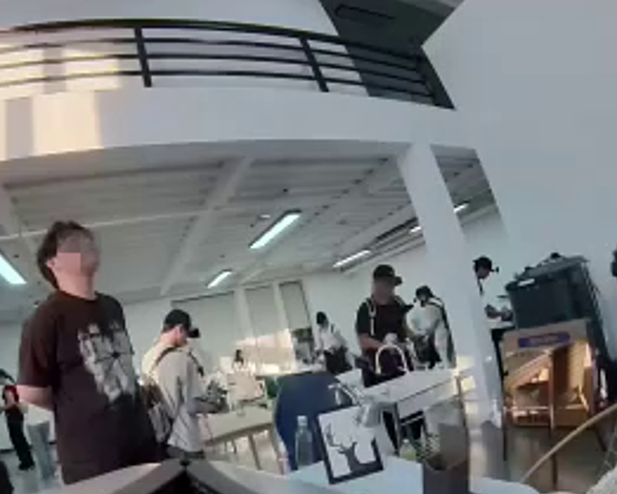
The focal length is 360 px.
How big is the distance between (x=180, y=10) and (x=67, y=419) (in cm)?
322.1

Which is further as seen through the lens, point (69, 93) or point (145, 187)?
point (145, 187)

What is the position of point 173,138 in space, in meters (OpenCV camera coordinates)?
(-0.794, -0.691, 2.066)

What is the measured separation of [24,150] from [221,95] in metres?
1.32

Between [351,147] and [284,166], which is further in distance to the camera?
[284,166]

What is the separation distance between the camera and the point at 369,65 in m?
3.58

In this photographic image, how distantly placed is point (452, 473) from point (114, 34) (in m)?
3.17

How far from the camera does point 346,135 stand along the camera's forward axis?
2.77m

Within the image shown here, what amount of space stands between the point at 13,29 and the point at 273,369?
4.97 m

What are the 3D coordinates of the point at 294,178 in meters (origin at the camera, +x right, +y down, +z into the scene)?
(-0.132, -0.701, 3.716)

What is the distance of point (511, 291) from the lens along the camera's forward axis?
271.9cm

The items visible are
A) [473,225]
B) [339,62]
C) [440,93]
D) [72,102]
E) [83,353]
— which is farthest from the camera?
[473,225]

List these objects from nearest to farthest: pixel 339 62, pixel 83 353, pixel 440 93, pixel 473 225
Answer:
1. pixel 83 353
2. pixel 339 62
3. pixel 440 93
4. pixel 473 225

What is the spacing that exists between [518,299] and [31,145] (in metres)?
3.43

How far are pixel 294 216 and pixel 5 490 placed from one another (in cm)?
432.7

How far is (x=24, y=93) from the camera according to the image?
72.98 inches

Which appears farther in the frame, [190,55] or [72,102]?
[190,55]

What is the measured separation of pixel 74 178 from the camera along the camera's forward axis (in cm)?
235.1

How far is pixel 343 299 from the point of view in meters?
5.62

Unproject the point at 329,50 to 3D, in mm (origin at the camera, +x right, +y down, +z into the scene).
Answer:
(273, -1858, 3344)

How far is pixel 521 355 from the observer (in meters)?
2.42

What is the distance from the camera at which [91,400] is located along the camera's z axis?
956 mm

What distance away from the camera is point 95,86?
6.950ft
